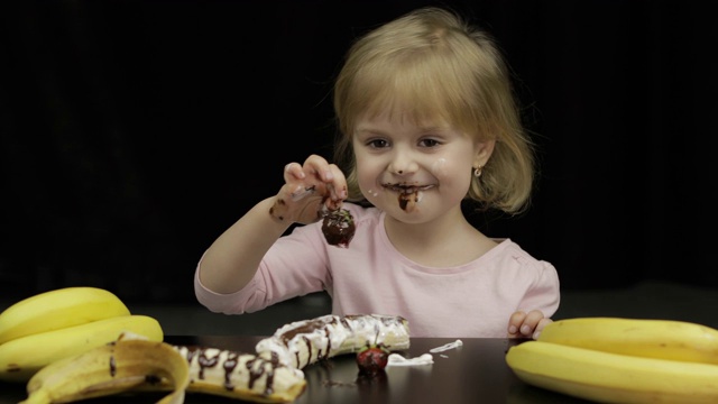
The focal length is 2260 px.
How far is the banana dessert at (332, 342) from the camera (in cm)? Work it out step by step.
Endpoints: (255, 352), (408, 323)
True size ≈ 11.3 cm
Size in pixels = √((408 - 255)² + (352 - 323)²) = 156 px
Distance from the camera = focal length · true size / size in pixels = 2260 · 11.3 / 156 = 163.7 cm
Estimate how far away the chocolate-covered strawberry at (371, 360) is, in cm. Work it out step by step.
Endpoints: (356, 360), (388, 360)
True size ≈ 2.3 cm
Size in pixels = 388 - 356 = 32 px
Distance from the camera = focal length · true size / size in pixels = 2260 · 2.3 / 32 = 162.4 cm
